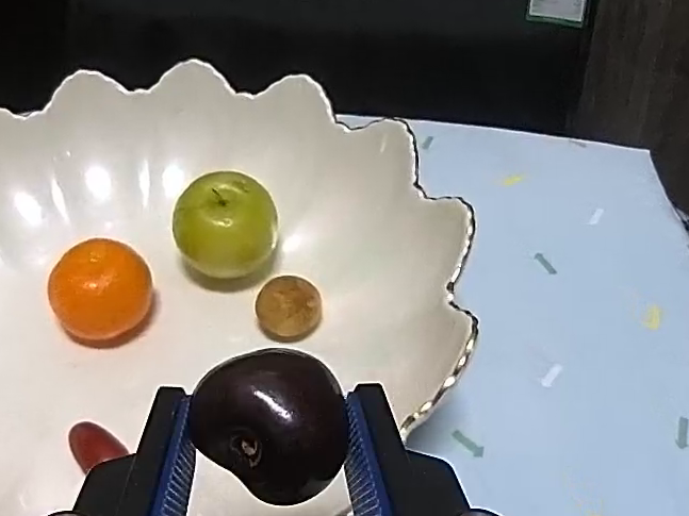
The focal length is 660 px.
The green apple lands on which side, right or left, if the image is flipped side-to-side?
right
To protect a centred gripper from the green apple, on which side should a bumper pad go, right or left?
left
